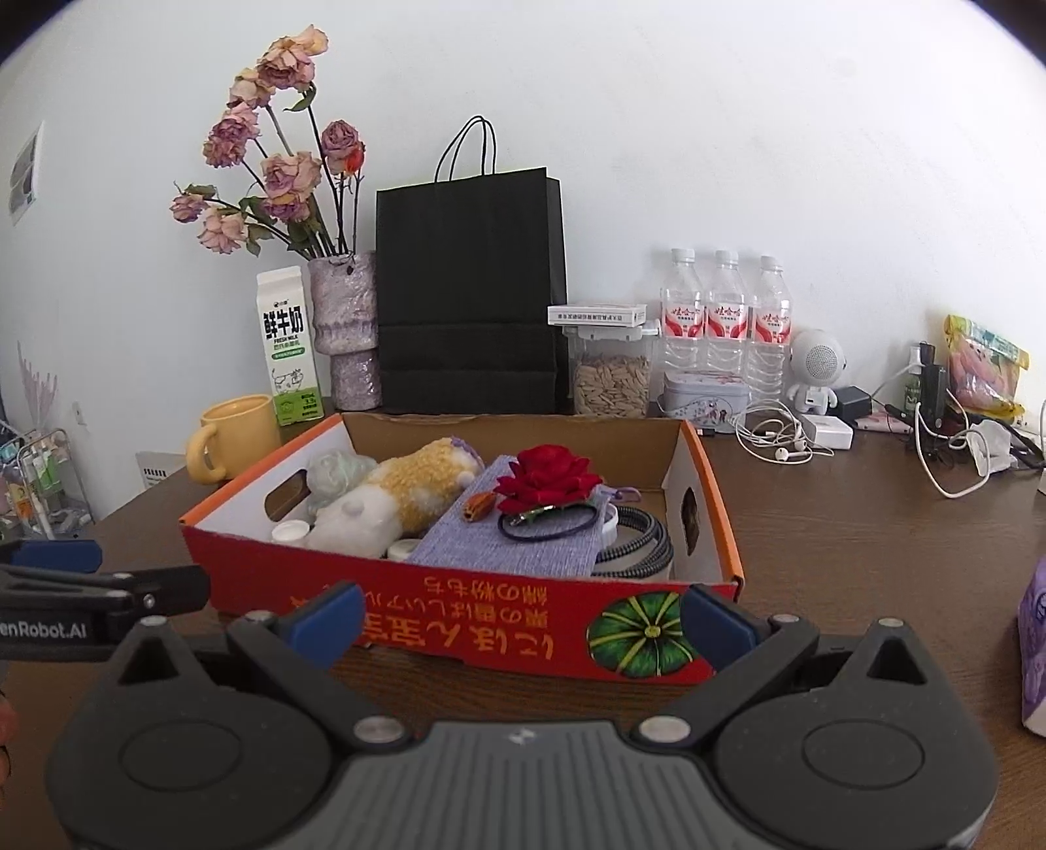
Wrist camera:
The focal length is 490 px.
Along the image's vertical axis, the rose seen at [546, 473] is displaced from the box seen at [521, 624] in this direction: up.
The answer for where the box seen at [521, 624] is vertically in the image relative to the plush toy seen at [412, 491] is down.
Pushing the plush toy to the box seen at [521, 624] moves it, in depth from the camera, closer
